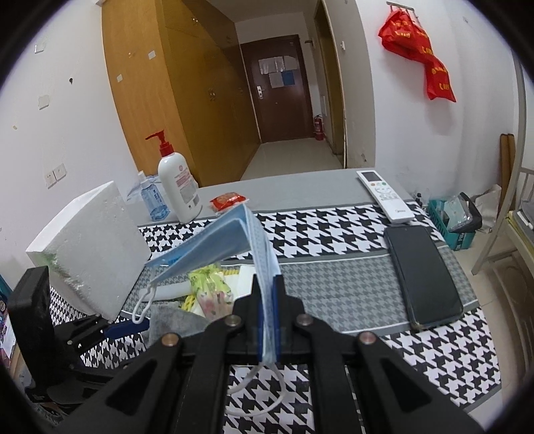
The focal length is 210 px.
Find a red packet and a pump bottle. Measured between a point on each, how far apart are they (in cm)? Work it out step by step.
Red packet: at (229, 200), depth ~ 39.8 cm
Pump bottle: at (177, 190), depth ~ 37.3 cm
Difference across the image ~ 10.4 cm
Depth difference = 39.8 - 37.3 = 2.5 cm
Distance = sqrt(difference across the image**2 + depth difference**2) = sqrt(10.4**2 + 2.5**2) = 10.7 cm
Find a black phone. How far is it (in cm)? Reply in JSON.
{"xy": [424, 274], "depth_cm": 19.4}
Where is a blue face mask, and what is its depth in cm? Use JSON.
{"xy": [234, 240], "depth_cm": 13.0}
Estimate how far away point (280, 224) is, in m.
0.351
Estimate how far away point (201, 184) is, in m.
1.551
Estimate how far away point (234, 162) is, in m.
2.286
